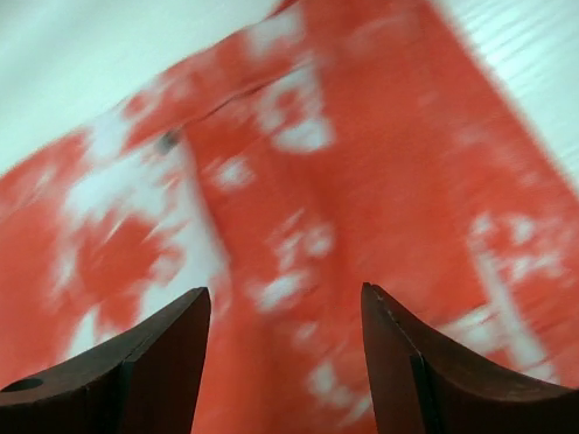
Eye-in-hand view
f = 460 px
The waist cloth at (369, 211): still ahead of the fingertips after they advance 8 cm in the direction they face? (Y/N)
N
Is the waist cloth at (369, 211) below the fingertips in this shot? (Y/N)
N.
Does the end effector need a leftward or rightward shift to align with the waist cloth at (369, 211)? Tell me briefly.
With respect to the fingers, the waist cloth at (369, 211) is located on the right.
